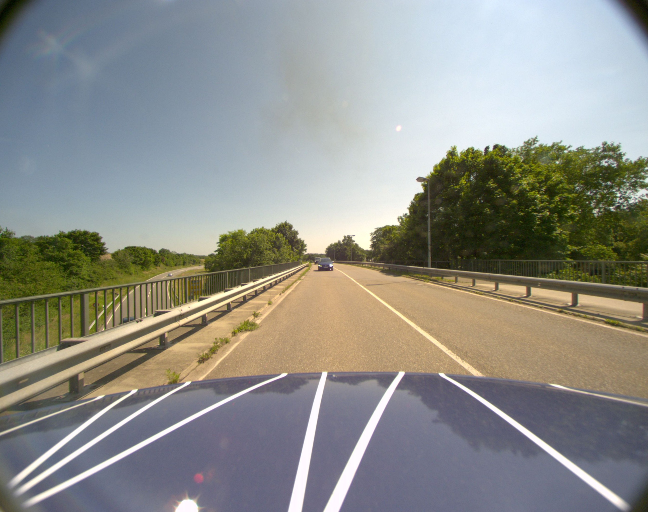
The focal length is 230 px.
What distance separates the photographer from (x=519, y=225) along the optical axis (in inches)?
642

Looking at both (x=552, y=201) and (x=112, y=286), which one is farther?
(x=112, y=286)

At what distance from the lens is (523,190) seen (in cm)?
1636

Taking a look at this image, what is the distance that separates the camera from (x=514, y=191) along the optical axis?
1712cm

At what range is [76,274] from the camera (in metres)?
40.0

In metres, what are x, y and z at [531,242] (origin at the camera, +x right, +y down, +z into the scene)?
(14.35, -1.10, 15.79)

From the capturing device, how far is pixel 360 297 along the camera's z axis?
9250 millimetres

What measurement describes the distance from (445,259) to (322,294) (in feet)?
53.6

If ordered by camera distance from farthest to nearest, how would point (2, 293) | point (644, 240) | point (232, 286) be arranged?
1. point (644, 240)
2. point (2, 293)
3. point (232, 286)

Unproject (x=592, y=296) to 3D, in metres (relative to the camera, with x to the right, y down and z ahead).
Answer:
(6.20, 0.87, 5.28)

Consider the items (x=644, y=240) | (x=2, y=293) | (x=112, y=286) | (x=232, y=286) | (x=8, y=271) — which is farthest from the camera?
(x=112, y=286)

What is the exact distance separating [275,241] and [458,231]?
76.2 feet

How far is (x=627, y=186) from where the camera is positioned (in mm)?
26515

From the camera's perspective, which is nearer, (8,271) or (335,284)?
(335,284)

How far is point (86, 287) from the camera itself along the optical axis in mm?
43048

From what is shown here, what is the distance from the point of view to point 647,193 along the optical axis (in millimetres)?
29537

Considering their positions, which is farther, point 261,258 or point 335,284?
point 261,258

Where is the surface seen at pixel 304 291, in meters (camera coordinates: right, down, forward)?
(-1.00, 1.64, 11.16)

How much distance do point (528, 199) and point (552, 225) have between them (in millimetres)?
2458

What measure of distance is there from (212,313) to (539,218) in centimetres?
2095

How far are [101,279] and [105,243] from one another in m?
8.28

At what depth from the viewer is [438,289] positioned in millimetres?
10456

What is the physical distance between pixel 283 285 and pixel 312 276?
7045mm
